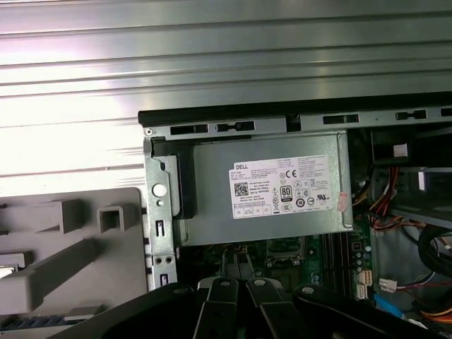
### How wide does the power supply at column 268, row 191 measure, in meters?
about 0.079 meters

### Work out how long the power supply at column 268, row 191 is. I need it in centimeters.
about 11.8 centimeters

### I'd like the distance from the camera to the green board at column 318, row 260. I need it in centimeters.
about 35.9 centimeters

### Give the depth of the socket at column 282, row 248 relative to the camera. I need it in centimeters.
about 35.5 centimeters

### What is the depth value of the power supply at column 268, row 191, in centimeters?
about 21.4 centimeters

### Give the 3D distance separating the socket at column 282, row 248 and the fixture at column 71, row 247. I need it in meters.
about 0.251 meters

